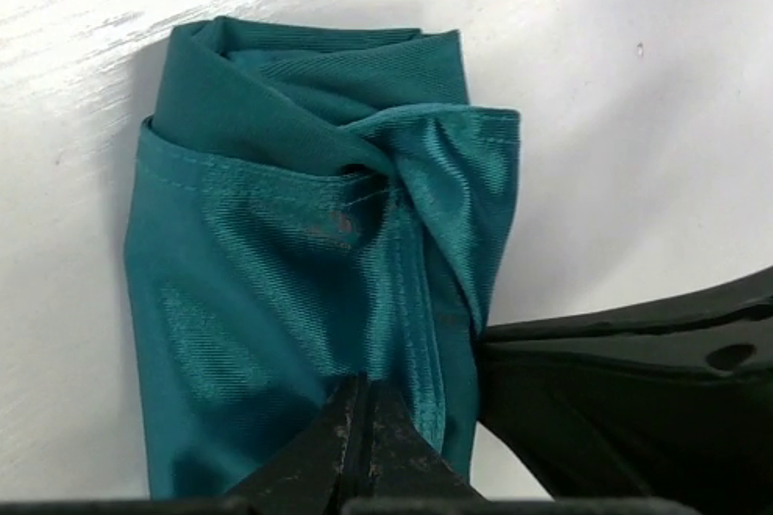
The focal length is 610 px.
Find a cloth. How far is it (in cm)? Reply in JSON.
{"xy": [320, 219], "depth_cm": 13.0}
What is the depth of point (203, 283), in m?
0.130
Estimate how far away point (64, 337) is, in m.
0.135
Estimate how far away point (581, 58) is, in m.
0.198
